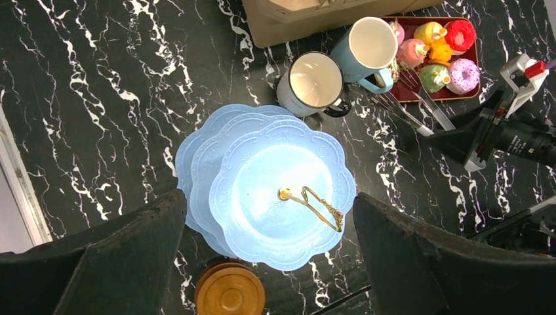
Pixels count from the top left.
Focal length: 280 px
1. So, are my fingers currently left of the light-blue mug at (x=364, y=52)?
(a) No (b) Yes
(b) Yes
2. So, the brown saucer at (x=230, y=295) or the white mug at (x=309, y=90), which would you say is farther from the gripper's fingertips?
(a) the brown saucer (b) the white mug
(a) the brown saucer
3. is the brown saucer at (x=230, y=295) down or up from the light-blue mug at (x=364, y=52) in the photo? pick one
(a) up (b) down
(b) down
4. Quick check: if the gripper pushes 30 in straight ahead, do the fingertips stop short of the light-blue mug at (x=364, y=52)?
(a) No (b) Yes
(a) No
